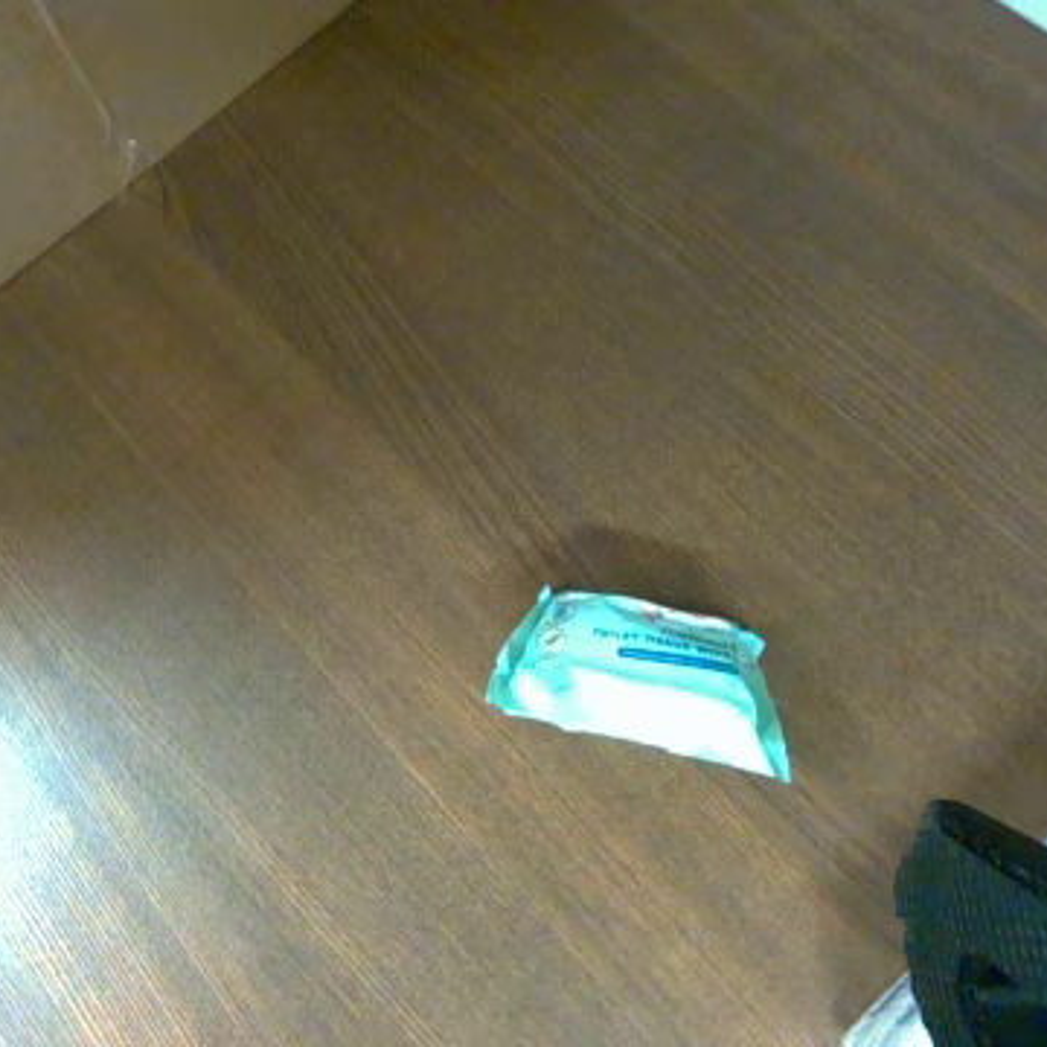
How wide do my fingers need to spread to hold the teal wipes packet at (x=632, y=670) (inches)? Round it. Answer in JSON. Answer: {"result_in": 2}
